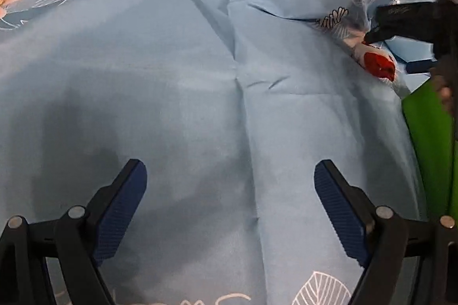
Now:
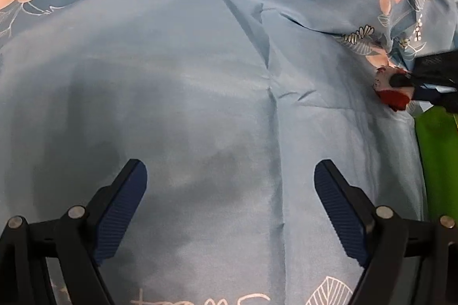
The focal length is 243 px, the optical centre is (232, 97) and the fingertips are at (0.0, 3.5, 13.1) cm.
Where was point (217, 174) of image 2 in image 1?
[189, 169]
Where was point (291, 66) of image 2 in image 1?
[260, 55]
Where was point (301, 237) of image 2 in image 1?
[282, 231]
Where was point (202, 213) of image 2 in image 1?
[179, 211]
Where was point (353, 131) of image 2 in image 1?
[333, 116]
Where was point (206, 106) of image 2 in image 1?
[174, 101]
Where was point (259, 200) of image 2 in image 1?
[231, 194]
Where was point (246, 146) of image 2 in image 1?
[215, 139]
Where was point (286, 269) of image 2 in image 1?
[265, 265]
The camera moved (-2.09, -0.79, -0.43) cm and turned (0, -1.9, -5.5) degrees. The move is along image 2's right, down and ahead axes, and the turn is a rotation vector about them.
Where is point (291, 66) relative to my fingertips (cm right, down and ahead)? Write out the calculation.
Same point in image 1: (260, 55)
Lens distortion: small
Corrected for the turn = (260, 55) rotated by (0, 1.9, 5.5) degrees = (272, 58)
Parallax in x = 272 − 291 = -19 px
Pixels from centre = 272 − 232 = 40 px
Depth = (focal length × move right − pixels from centre × move ahead) ÷ parallax = (243 × (-2.09) − 40 × (-0.43)) ÷ (-19) = (-507.87 − (-17.2)) ÷ (-19) = -490.67 ÷ (-19) = 25.8 cm
Right of the camera ≈ 6.4 cm
Down from the camera ≈ -3.4 cm
Offset = (right, down, depth) − fingertips = (6.4, -3.4, 25.8) − (0.0, 3.5, 13.1) = (6.4, -6.9, 12.7) cm
Between the fingers? no
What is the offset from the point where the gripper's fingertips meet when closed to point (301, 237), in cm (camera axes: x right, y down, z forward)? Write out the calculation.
Same point in image 1: (282, 231)
Lens distortion: too large to triangulate
Depth ≈ 15.9 cm
Right of the camera ≈ 5.3 cm
Down from the camera ≈ 10.8 cm
Offset = (right, down, depth) − fingertips = (5.3, 10.8, 15.9) − (0.0, 3.5, 13.1) = (5.3, 7.3, 2.8) cm
Between the fingers? no
